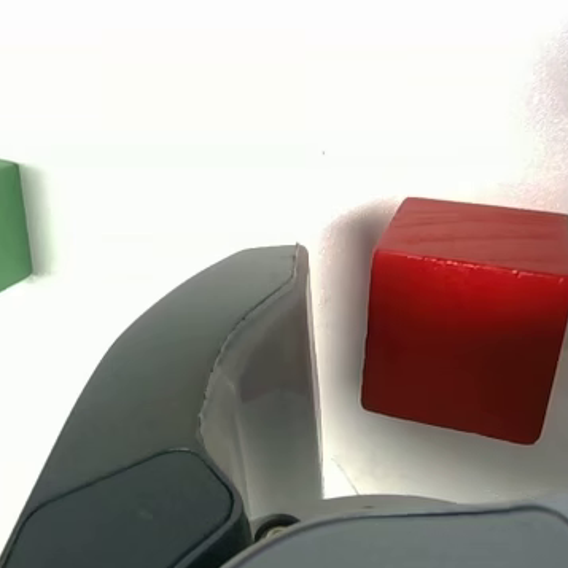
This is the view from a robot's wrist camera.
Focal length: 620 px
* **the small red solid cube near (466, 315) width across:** 40 millimeters
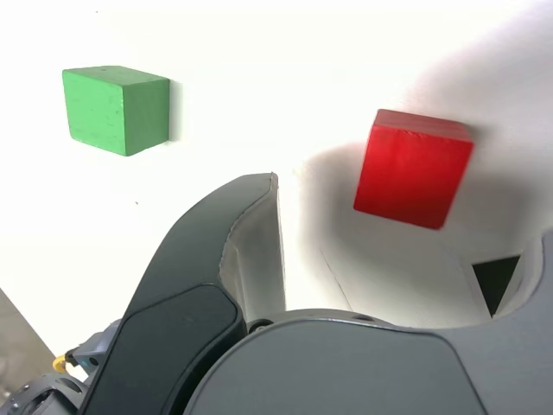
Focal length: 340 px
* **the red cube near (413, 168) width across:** 40 millimeters
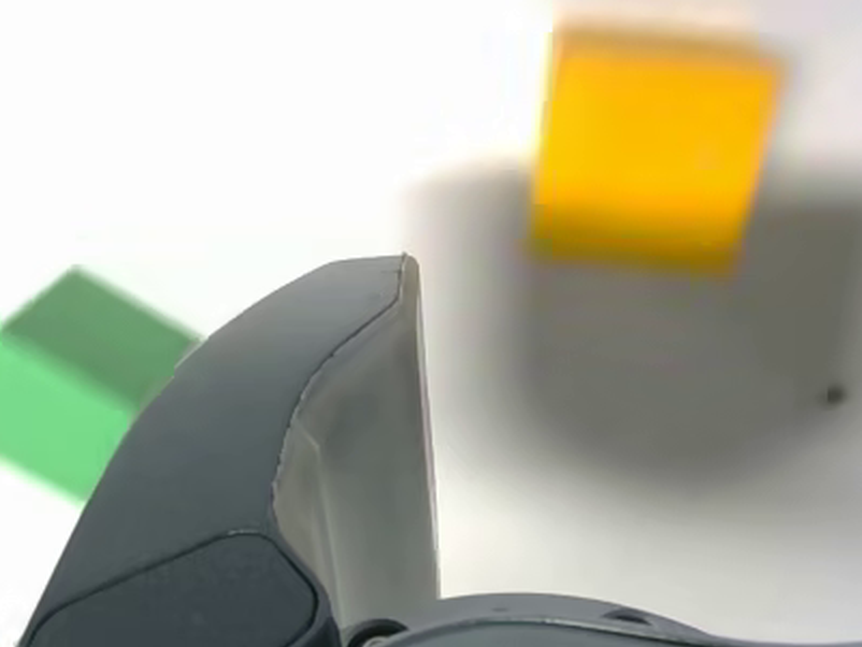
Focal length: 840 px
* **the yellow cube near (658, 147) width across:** 41 millimeters
